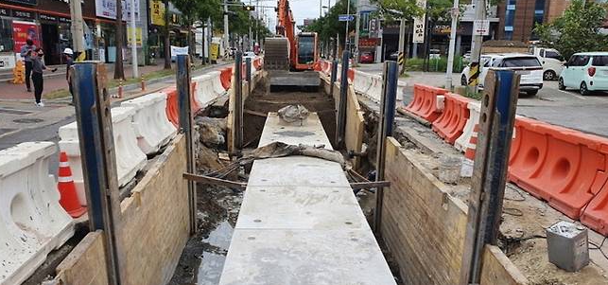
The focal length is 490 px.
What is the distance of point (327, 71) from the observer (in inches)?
975

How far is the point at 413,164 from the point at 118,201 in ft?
12.3

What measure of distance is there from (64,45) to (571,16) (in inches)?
1202

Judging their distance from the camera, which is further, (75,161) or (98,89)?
(75,161)

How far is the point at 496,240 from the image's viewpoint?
4000 mm

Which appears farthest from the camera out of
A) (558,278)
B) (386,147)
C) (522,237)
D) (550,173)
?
(386,147)

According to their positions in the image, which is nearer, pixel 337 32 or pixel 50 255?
pixel 50 255

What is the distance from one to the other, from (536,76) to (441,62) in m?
20.4

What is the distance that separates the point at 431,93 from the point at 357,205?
550 cm

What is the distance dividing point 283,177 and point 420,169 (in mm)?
2014

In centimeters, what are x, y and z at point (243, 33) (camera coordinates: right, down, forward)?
(-884, -1588, 7116)

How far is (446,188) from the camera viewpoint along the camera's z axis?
18.1ft

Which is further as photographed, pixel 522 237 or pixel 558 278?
pixel 522 237

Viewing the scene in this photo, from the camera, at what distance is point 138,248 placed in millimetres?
4792

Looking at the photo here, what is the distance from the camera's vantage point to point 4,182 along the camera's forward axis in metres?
3.33

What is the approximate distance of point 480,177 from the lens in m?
3.94

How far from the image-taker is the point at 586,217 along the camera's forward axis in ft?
15.3

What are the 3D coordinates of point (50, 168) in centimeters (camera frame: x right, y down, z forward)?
(-356, 36, 685)

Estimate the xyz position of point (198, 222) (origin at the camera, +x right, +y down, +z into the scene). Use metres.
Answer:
(-1.73, 1.30, 7.99)

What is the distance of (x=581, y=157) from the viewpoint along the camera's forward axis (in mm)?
5007

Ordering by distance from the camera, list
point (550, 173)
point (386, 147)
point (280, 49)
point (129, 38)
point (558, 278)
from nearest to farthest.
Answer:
point (558, 278) < point (550, 173) < point (386, 147) < point (280, 49) < point (129, 38)

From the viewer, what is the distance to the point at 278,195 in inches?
248

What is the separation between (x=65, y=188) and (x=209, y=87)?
389 inches
